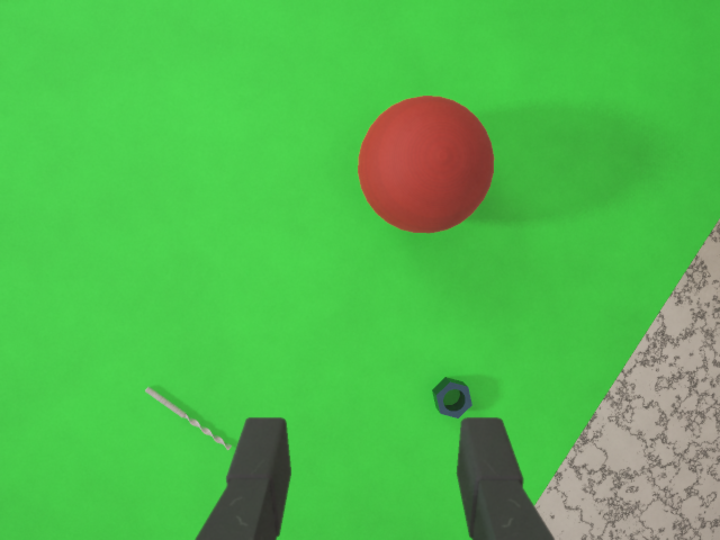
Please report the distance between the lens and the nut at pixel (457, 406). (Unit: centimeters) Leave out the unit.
28.1
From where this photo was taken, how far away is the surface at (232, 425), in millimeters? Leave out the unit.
274
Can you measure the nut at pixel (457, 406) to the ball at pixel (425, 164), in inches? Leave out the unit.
5.8
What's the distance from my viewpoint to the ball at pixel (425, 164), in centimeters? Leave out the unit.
20.8
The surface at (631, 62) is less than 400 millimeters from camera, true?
Yep.
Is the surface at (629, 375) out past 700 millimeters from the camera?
Yep.
